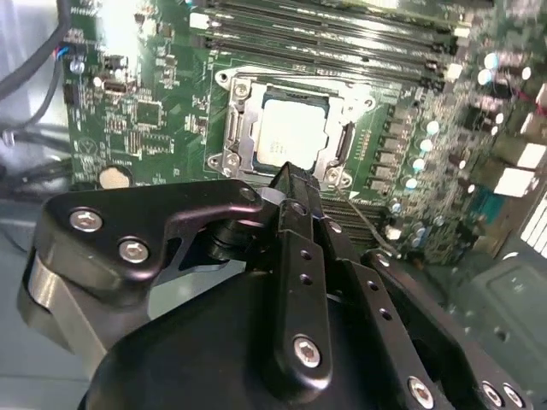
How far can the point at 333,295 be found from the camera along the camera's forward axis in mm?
99

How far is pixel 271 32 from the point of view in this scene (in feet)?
0.652

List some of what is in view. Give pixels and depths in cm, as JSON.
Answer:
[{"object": "mobo socket", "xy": [235, 127], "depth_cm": 22.0}]

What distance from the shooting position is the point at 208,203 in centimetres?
10.0

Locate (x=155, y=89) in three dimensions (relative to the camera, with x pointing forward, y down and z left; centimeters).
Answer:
(21.3, -7.2, 7.4)

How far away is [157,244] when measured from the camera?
77 mm

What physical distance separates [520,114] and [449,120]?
1.68 inches

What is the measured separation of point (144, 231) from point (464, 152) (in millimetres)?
236

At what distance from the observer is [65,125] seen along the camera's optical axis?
0.773ft

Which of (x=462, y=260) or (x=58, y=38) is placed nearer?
(x=58, y=38)

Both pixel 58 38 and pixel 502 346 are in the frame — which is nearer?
pixel 58 38

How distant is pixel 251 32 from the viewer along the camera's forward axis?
19.8 centimetres

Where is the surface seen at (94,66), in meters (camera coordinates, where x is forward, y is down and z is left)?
(0.205, -0.084, 0.109)

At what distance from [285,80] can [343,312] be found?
0.529ft

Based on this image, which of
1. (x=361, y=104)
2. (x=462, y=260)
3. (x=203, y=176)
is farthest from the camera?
(x=462, y=260)

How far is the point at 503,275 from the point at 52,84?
12.69 inches

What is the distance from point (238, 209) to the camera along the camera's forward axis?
0.107m

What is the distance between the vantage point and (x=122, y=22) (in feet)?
0.642
